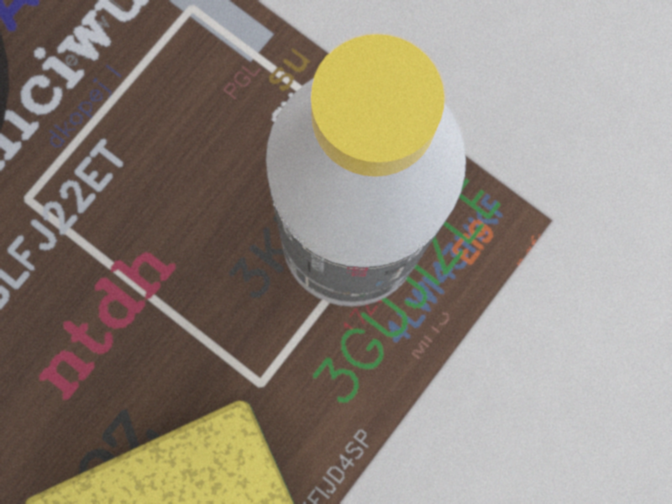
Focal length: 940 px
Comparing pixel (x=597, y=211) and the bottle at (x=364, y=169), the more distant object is pixel (x=597, y=211).
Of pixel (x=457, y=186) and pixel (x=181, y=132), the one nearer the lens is pixel (x=457, y=186).
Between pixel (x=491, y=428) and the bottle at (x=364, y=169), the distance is 106 cm.
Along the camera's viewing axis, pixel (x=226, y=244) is 38 cm out.
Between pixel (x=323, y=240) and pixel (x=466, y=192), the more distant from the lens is pixel (x=466, y=192).
